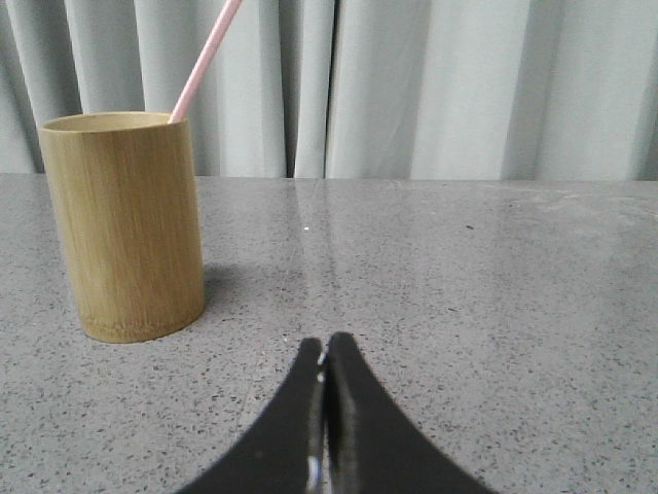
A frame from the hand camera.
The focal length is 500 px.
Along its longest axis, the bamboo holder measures 15 cm.
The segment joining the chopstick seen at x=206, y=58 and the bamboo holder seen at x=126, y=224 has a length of 11 cm.
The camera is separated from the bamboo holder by 28 cm.
